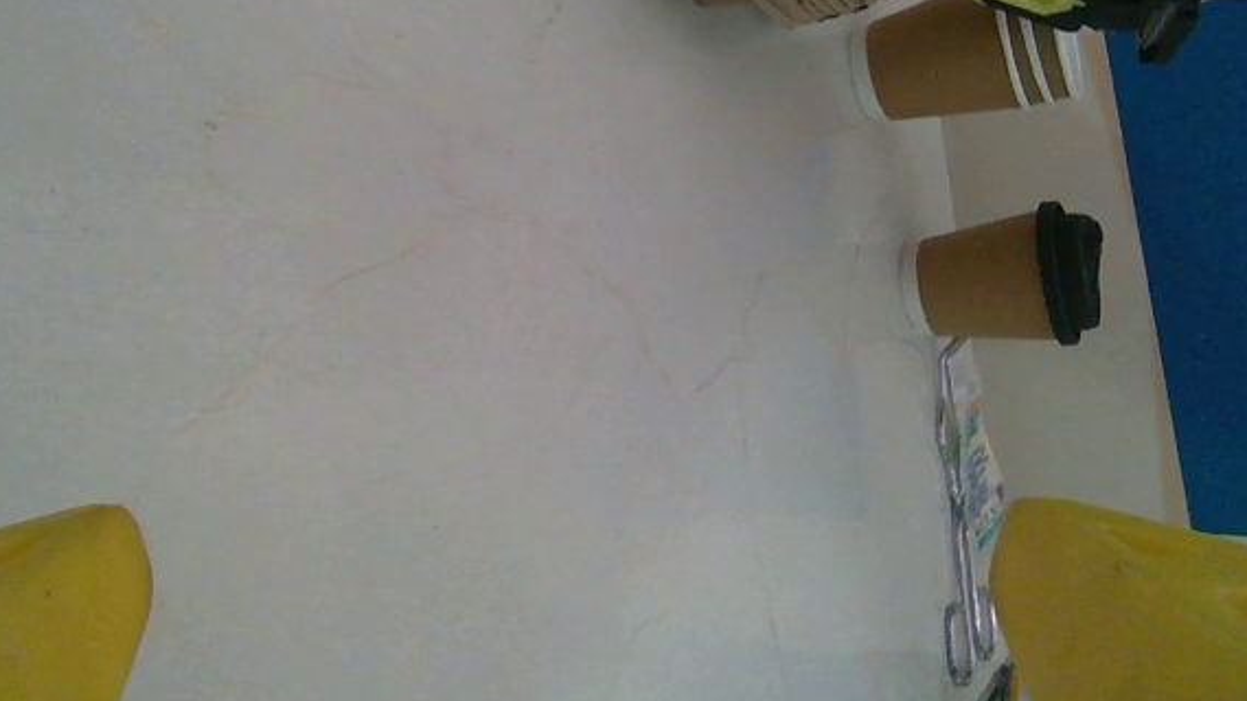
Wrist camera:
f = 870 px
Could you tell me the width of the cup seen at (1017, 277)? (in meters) Edge to edge, the cup seen at (1017, 277) spans 0.073 meters.
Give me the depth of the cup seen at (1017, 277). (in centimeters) The depth of the cup seen at (1017, 277) is 51.2 centimeters.
